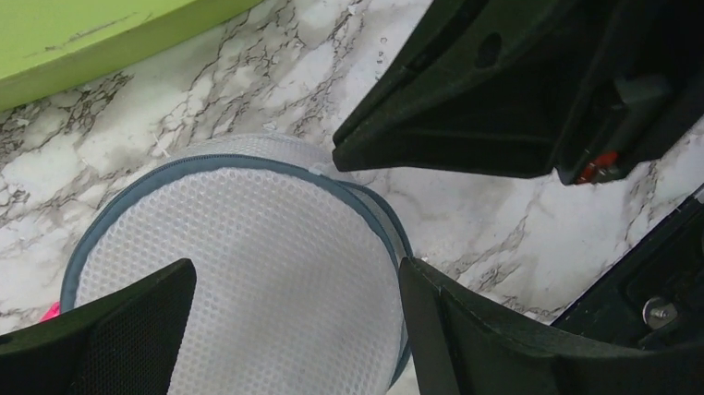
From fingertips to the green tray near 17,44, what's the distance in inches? Around 12.5in.
